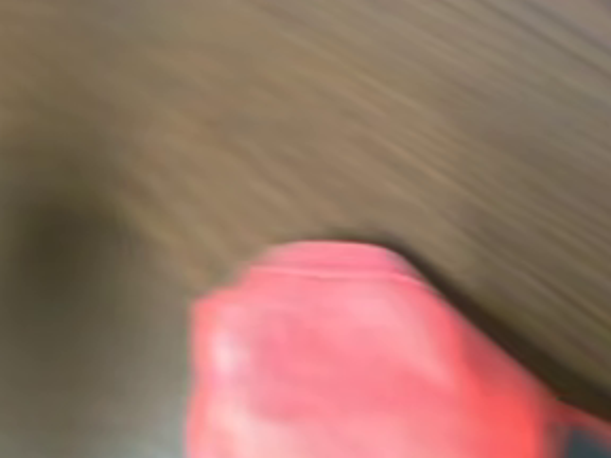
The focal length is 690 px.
Input: Quick one: depth of the spot at (467, 104)? Reply in plain English.
Output: Roughly 33.7 centimeters.
Input: Give me the depth of the spot at (164, 401). Reply in plain English.
Output: Depth: 30.4 centimeters.
Input: How much distance separates the camera from the spot at (578, 283)? Reply in plain English.
Output: The depth is 30.2 centimeters.
Input: how about the spot at (236, 342), is it farther than 48 centimeters from the camera
Output: no
